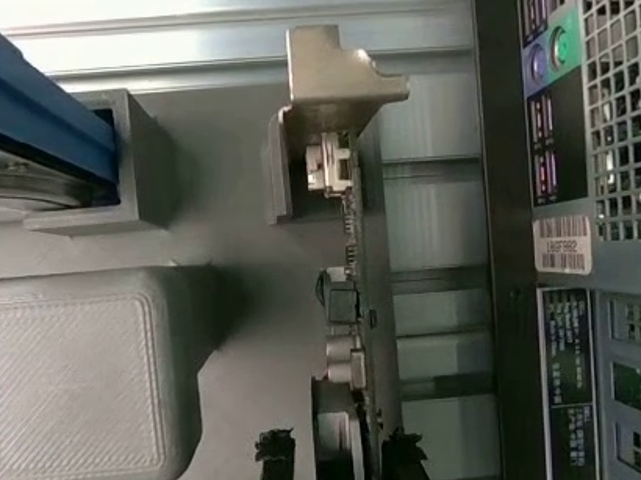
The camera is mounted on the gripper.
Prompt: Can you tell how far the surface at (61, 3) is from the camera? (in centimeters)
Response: 21.9 centimeters

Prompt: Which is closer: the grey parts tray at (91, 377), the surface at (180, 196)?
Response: The grey parts tray at (91, 377)

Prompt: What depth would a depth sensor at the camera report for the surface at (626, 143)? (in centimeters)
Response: 15.6 centimeters

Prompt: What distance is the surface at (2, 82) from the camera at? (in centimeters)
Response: 10.4 centimeters

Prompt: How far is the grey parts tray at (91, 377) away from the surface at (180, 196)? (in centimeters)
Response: 14.6 centimeters

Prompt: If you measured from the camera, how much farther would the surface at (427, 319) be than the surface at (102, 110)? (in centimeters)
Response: 4.9 centimeters

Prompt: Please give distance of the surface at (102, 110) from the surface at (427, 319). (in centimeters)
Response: 13.1 centimeters

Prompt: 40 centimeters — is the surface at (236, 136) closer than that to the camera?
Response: Yes

